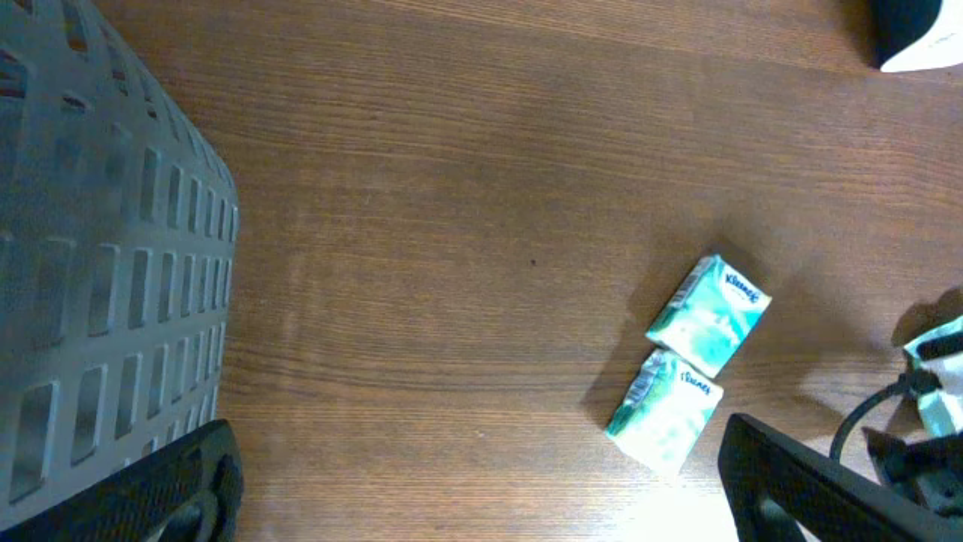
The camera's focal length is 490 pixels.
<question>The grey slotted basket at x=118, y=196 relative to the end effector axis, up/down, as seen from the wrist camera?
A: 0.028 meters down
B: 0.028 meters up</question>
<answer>B: 0.028 meters up</answer>
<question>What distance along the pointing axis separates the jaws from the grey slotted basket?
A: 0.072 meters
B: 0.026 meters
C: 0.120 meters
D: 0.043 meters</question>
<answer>A: 0.072 meters</answer>
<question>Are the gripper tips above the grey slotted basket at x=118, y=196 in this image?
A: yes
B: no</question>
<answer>B: no</answer>
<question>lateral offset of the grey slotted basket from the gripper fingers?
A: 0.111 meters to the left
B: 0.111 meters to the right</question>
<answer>A: 0.111 meters to the left</answer>
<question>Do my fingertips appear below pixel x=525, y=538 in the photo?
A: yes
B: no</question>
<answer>B: no</answer>
